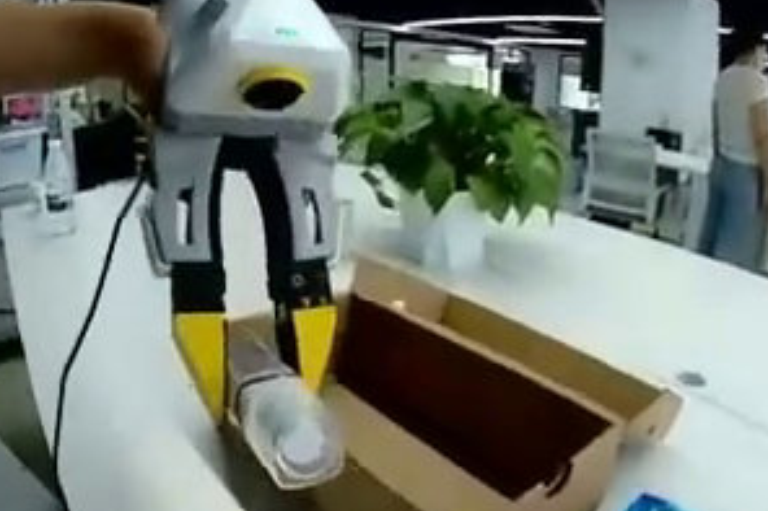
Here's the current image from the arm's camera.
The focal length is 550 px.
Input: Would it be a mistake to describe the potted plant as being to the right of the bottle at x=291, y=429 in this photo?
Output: no
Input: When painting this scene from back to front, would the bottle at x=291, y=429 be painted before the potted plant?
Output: no
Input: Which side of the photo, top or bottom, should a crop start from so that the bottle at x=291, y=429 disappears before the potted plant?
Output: bottom
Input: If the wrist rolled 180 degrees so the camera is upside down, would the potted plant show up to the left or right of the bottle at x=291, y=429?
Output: left
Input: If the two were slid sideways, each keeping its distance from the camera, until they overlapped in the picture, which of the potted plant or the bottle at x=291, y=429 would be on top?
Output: the bottle
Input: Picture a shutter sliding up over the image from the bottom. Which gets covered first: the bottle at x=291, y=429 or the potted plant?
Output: the bottle
